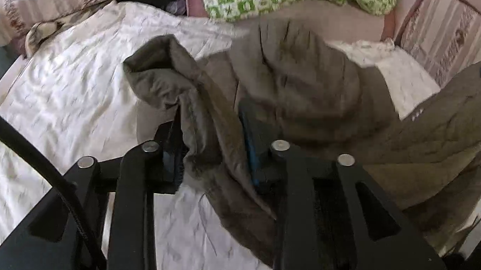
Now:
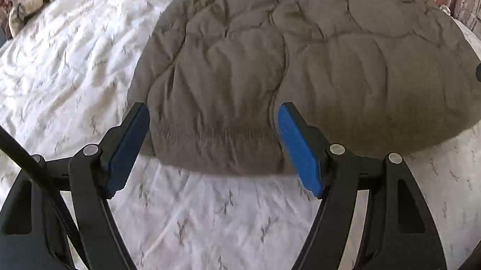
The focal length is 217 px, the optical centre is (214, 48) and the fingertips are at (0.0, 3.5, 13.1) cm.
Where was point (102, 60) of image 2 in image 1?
[124, 84]
